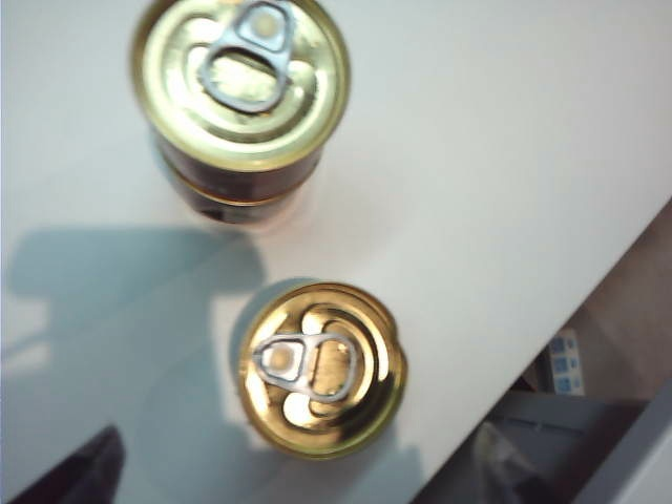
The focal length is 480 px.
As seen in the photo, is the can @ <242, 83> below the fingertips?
No.
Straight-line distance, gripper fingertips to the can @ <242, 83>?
8.5 cm.
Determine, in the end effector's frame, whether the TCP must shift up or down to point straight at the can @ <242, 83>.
Up.
